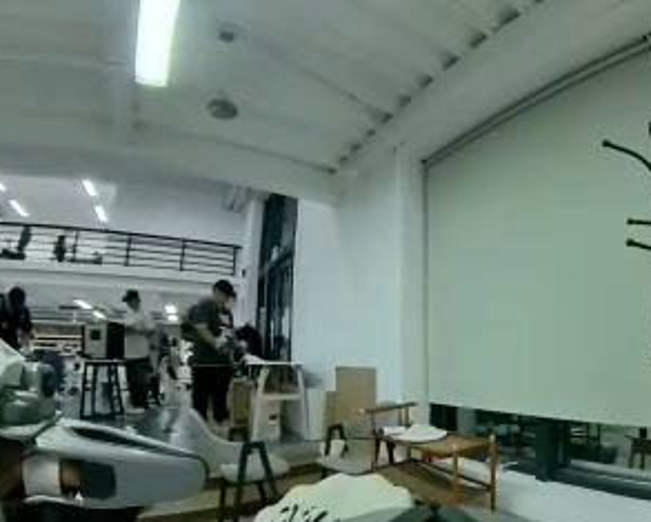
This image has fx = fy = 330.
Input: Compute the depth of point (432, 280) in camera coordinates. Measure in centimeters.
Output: 219.1
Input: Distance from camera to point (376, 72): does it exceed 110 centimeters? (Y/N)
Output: Y
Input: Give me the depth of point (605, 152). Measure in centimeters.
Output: 119.9
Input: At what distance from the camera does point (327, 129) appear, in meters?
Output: 2.752
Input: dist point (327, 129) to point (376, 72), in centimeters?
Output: 71.3
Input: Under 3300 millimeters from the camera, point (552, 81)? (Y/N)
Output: Y
